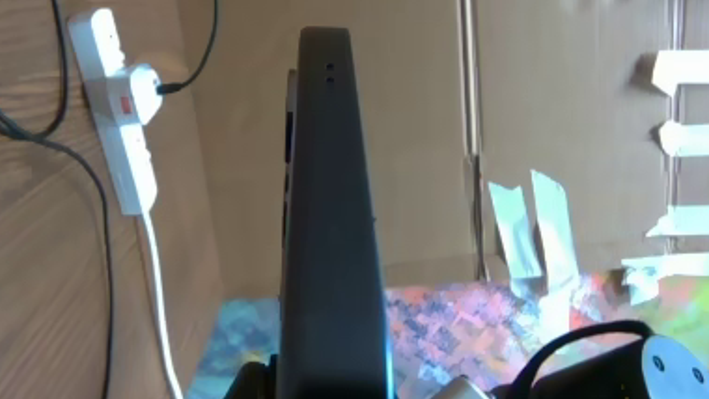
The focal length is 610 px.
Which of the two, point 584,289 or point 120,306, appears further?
point 584,289

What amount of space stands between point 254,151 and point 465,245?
0.387 m

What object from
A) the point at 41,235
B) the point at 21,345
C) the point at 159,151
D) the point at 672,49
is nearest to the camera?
the point at 21,345

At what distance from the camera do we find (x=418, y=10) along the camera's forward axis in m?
0.934

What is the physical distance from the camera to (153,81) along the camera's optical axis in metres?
0.569

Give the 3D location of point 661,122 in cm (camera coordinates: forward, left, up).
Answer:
(100.1, -47.7, 12.3)

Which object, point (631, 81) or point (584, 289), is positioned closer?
point (631, 81)

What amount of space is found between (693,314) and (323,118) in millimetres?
1174

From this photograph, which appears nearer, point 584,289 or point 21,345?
point 21,345

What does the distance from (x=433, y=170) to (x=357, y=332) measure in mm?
956

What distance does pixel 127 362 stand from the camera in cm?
58.7

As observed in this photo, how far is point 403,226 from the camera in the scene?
103.9 centimetres

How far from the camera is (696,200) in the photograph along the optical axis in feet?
3.420

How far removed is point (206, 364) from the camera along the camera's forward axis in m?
1.019

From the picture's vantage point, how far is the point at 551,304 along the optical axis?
108.9 centimetres

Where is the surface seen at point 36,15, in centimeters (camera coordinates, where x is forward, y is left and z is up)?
(45.7, 25.6, 14.8)

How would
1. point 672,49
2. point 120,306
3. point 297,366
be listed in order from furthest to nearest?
point 672,49
point 120,306
point 297,366

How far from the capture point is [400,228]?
104.0 cm

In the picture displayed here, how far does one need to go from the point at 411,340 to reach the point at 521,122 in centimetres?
42.2

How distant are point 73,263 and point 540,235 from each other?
0.780 m

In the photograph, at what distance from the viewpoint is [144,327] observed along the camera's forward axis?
0.643 m

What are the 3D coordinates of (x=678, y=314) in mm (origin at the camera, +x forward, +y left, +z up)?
(1100, -546, -194)

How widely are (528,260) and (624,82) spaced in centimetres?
32.0
